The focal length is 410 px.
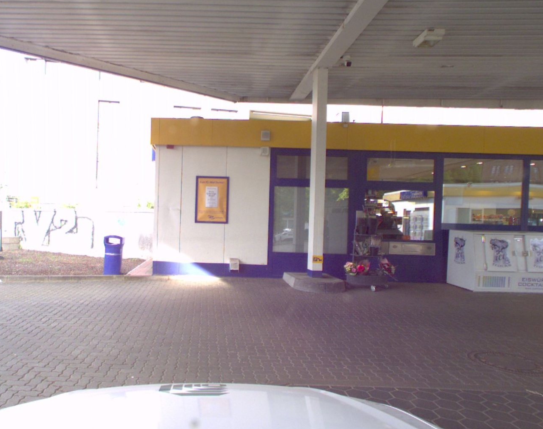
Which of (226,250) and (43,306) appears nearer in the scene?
(43,306)

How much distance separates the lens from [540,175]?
14.2 metres

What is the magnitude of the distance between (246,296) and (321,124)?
12.4 feet

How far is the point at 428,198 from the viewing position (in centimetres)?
1018

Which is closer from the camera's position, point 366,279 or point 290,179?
point 366,279

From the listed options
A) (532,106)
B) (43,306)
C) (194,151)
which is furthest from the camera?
(532,106)

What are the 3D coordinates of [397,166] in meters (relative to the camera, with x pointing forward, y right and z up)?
(11.09, 2.96, 1.15)

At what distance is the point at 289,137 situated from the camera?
9.50m

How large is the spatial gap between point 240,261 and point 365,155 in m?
3.65

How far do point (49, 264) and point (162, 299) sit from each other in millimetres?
5600

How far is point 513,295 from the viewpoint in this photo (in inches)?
356

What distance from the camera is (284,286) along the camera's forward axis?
27.8ft

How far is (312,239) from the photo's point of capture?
873 centimetres

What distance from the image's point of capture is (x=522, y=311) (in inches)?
304

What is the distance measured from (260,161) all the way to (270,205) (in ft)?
3.28

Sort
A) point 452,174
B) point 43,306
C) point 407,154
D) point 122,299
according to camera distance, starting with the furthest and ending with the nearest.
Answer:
point 452,174, point 407,154, point 122,299, point 43,306

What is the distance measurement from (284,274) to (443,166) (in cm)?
563

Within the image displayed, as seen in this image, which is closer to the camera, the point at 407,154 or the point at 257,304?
the point at 257,304

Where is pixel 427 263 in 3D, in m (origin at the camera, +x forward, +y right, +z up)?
(10.13, 3.33, -1.10)

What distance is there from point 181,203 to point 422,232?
18.1 ft

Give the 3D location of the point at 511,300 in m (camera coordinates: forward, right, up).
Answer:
(8.59, 4.25, -1.57)

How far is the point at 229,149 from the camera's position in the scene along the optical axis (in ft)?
30.7

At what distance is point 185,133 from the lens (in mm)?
9119
